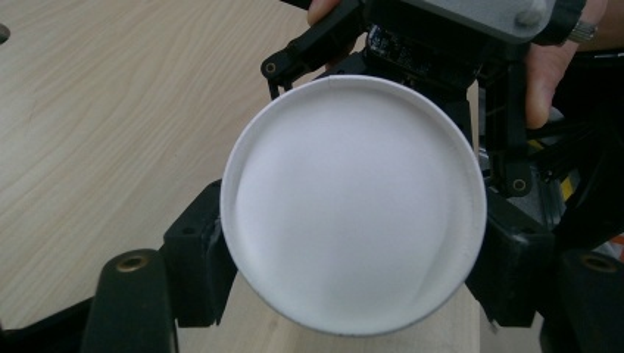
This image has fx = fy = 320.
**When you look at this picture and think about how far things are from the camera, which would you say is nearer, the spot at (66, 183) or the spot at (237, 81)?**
The spot at (66, 183)

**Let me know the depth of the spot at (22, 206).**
227 mm

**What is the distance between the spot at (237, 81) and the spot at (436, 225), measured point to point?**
316 mm

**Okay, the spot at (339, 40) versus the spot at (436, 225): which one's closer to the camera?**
The spot at (436, 225)

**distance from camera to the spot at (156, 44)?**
350 mm

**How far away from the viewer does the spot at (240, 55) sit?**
371 mm

